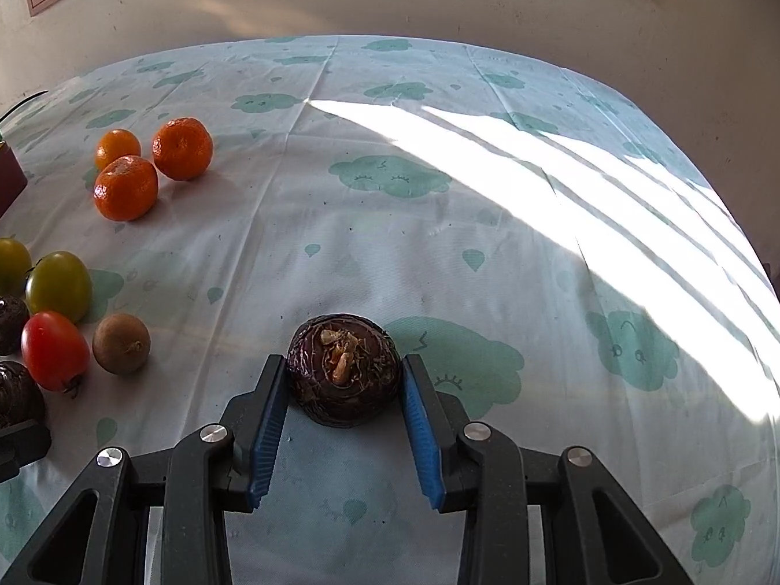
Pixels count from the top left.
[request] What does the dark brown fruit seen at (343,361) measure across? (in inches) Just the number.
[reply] 1.4
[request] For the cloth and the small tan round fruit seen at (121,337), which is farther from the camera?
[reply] cloth
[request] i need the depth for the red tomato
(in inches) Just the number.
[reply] 4.1
